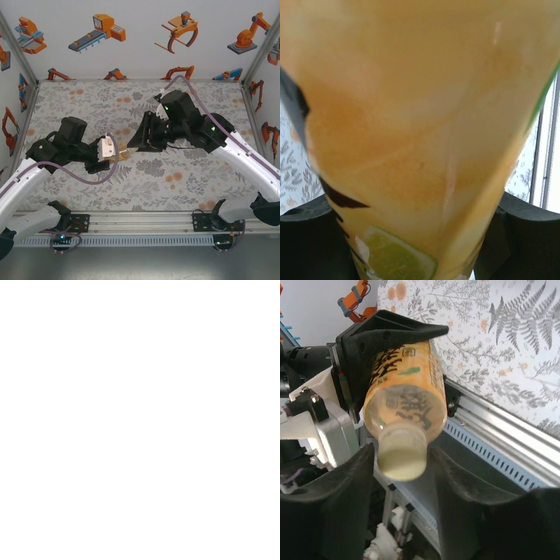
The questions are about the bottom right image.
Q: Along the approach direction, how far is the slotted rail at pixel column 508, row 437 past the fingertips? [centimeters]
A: 18.4 centimeters
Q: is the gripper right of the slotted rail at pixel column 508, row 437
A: No
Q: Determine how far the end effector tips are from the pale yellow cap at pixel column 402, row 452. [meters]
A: 0.020 meters
